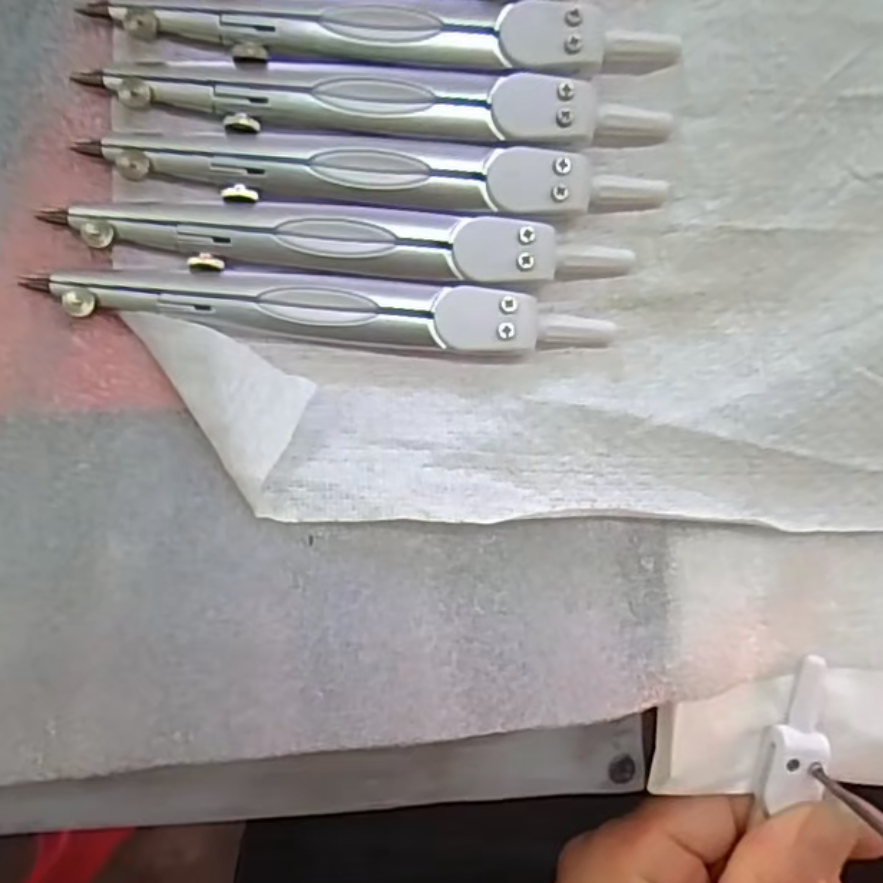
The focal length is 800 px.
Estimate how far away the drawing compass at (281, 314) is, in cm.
17.9
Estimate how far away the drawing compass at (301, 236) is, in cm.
17.9
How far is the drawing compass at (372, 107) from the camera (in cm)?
17.8
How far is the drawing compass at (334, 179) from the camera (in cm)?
17.9
